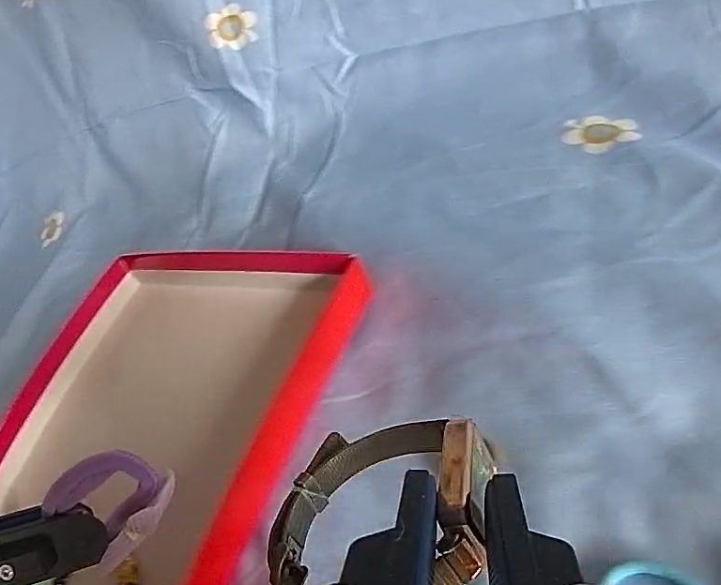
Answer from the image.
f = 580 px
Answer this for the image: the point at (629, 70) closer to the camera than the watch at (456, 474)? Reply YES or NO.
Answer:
NO
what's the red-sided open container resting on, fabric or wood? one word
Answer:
fabric
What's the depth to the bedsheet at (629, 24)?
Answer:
330 millimetres
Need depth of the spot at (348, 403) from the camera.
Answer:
265 millimetres
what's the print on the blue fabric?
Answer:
white and yellow flowers
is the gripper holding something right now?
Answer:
Yes, there's a watch between its jaws.
